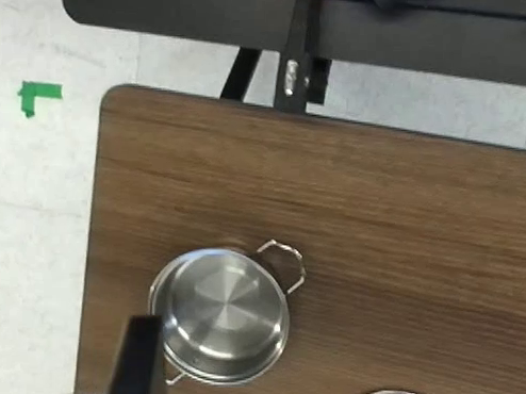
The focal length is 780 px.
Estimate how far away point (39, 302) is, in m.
1.502
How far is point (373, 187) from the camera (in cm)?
52.6
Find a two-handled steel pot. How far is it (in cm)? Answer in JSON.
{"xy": [223, 315], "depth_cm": 57.4}
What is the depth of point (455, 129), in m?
1.206
